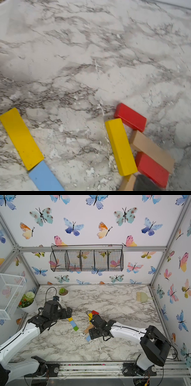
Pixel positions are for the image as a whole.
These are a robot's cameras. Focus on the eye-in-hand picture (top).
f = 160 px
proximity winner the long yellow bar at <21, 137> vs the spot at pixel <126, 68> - the long yellow bar at <21, 137>
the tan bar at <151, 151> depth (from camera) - 333 millimeters
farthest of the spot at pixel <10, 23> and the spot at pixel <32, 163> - the spot at pixel <10, 23>
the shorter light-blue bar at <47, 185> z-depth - 223 millimeters
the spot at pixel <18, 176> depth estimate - 219 millimeters
